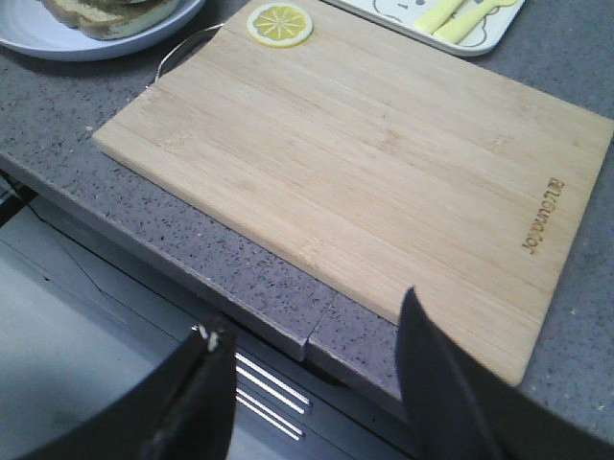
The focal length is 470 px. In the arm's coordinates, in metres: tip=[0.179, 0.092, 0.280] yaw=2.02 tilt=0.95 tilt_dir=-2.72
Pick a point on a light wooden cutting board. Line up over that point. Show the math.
Light wooden cutting board: pixel (389, 165)
Where the gripper would land: (306, 450)
Gap right in the picture ≈ 0.063 m
Gap up in the picture ≈ 0.186 m
Picture right, in the arm's axes = (cos(yaw), sin(yaw)) = (cos(2.02), sin(2.02)) = (-0.434, 0.901)
Picture up, in the arm's axes = (-sin(yaw), cos(yaw)) = (-0.901, -0.434)
Move = gap right × picture right + gap up × picture up = 0.063 × (-0.434, 0.901) + 0.186 × (-0.901, -0.434) = (-0.195, -0.024) m
Target = tip + move = (0.179, 0.092) + (-0.195, -0.024) = (-0.016, 0.068) m
Distance to move = √((-0.195)² + (-0.024)²) = 0.196 m
Lined up already (within 0.02 m)? 0.196 ≥ 0.02, so no
